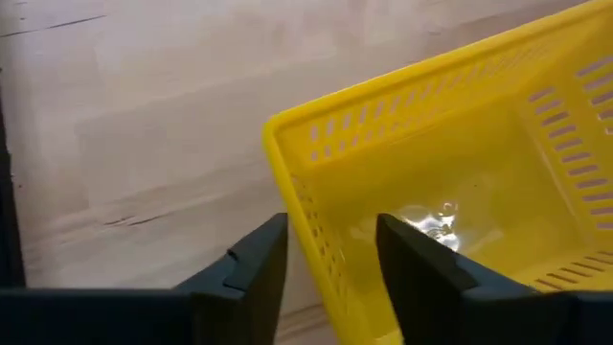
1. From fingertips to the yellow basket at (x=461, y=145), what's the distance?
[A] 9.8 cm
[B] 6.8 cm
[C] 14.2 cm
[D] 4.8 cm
A
